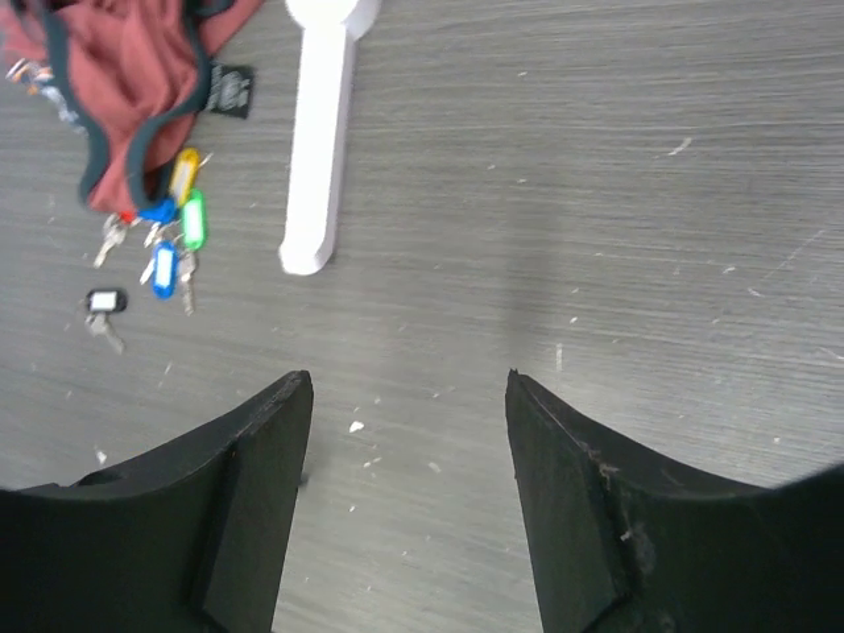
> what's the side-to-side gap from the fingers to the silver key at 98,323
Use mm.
left 287 mm
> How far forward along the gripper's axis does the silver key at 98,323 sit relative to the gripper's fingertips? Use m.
0.218 m
